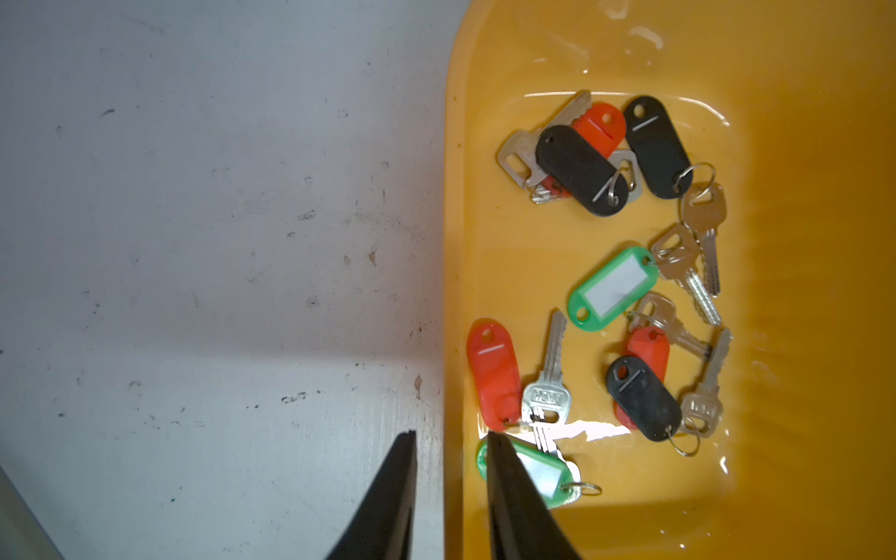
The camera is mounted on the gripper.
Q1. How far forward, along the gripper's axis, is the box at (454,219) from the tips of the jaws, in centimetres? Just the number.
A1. 2

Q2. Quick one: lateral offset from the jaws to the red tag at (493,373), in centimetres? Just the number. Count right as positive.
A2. +2

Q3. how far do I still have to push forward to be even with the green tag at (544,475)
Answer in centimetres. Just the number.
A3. 3

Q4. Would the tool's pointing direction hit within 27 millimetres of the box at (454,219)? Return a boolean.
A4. False

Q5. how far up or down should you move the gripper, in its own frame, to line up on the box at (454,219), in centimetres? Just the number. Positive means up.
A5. +6

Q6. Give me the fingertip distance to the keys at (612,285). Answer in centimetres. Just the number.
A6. 11

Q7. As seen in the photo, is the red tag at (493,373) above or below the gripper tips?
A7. Above

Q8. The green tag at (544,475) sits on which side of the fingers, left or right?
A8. right

